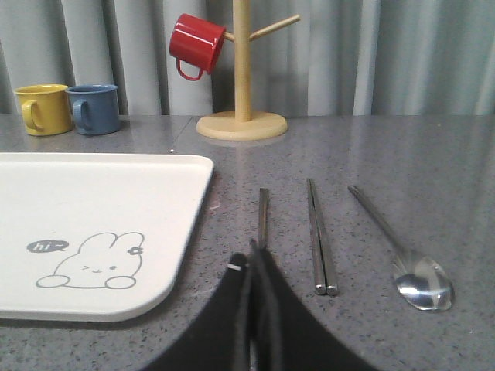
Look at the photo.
Looking down the gripper's axis, the fingertips are behind the spoon at 421,281 by 118 mm.
Relative to the jaws, the side-to-side position of the fork at 264,212 is 13 mm right.
In the photo, the spoon at 421,281 is found to the right of the gripper.
Distance from the fingertips to the chopsticks at 319,236: 204 mm.
Counting only the direction the gripper points, the tray at 101,200 is ahead of the jaw tips by 244 mm.
The side-to-side move that centers the gripper on the tray at 101,200 is 145 mm left.
